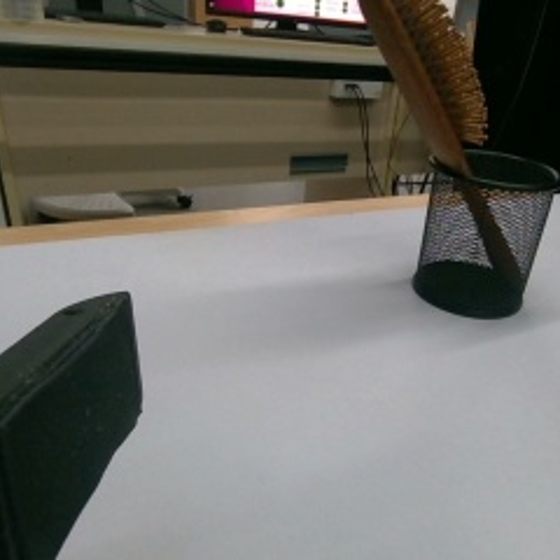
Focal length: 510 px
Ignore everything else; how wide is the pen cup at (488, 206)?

Approximately 3.0 in

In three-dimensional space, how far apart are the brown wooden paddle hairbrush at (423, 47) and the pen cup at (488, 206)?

Approximately 4.0 in

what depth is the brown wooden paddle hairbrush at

Approximately 11.2 in

